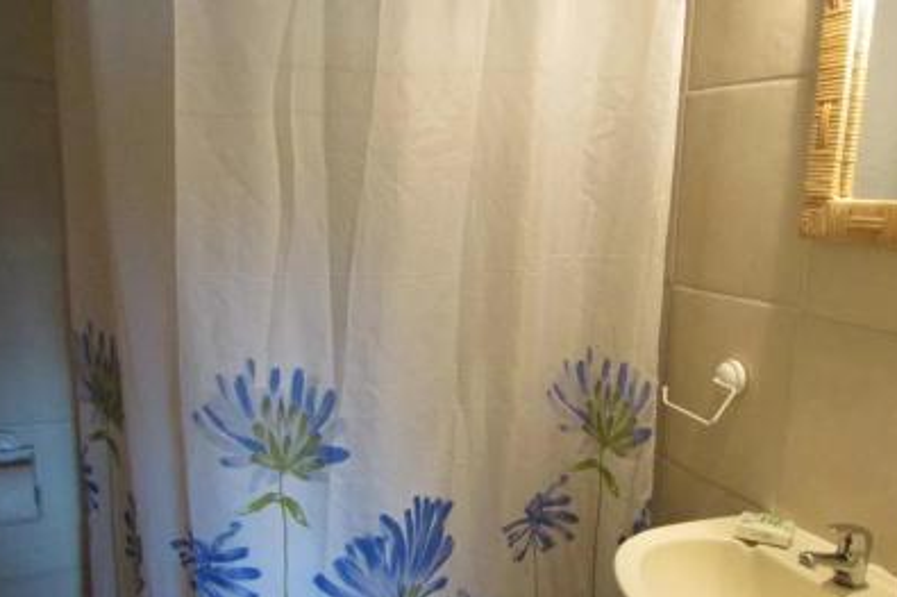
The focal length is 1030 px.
Is pixel [210, 518] nearer the camera than pixel [491, 507] is?
=> Yes
Check: pixel [666, 548] nearer than 0.5 m to camera?
=> No
Find the depth of the white toilet paper holder near [721, 380].
=> 1.27 m
pixel [405, 441] further than 2 m from cam
=> No
From the white toilet paper holder near [721, 380], how far is pixel [210, 518]?
=> 0.62 m
Taking depth into account, what's the distance between pixel [491, 507] and pixel [666, 548]?
=> 0.24 m
